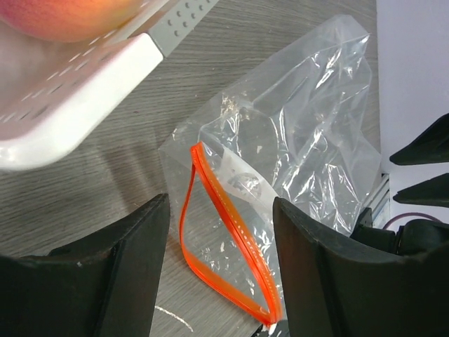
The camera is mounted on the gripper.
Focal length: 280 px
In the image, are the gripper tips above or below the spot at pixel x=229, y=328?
The gripper tips appear above the spot at pixel x=229, y=328 in the image.
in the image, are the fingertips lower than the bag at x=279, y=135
Yes.
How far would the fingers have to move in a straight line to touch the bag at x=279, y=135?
7.2 inches away.
